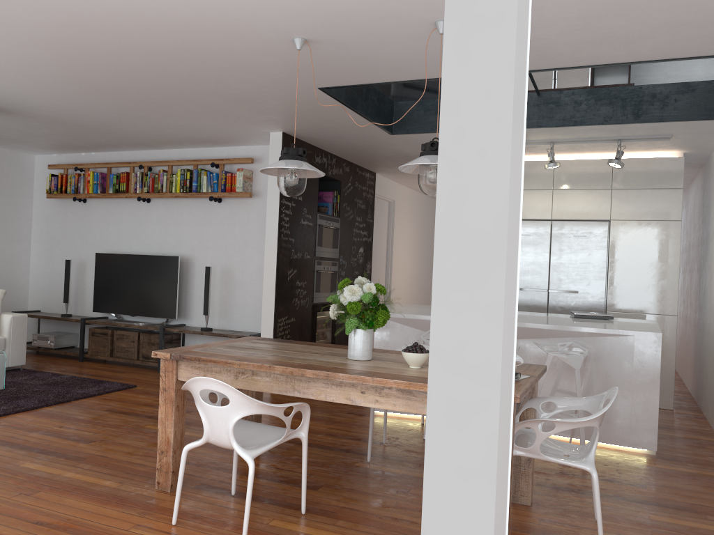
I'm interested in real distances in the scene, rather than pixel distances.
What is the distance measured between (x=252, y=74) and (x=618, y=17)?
2.32 metres

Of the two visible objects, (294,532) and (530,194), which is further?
(530,194)

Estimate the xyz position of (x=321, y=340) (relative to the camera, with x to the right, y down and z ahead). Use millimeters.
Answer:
(-393, 820, 6893)

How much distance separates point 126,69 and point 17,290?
4849 mm

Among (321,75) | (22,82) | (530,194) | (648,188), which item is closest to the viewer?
(321,75)

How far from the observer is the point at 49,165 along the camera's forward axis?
7.71 meters

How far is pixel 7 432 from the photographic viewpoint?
4183 mm

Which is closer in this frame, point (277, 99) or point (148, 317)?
point (277, 99)

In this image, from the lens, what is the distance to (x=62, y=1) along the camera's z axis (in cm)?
314

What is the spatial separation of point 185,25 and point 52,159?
5389mm

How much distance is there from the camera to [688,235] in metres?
7.87

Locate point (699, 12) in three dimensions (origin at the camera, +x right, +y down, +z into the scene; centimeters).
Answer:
(162, -121, 293)

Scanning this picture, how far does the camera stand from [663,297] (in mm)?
5990

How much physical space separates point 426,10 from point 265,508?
8.52 ft

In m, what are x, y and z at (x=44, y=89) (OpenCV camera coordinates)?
(-2.43, -1.39, 4.82)

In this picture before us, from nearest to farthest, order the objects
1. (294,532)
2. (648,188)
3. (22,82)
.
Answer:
(294,532) → (22,82) → (648,188)

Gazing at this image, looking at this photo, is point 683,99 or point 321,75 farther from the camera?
point 683,99

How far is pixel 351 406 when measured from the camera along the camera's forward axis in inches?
215

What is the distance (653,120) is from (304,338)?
12.6 ft

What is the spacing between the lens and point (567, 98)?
17.1 ft

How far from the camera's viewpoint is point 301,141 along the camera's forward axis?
6.30 m

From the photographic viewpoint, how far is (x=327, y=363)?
309cm

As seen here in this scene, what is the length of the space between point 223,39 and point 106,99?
196cm
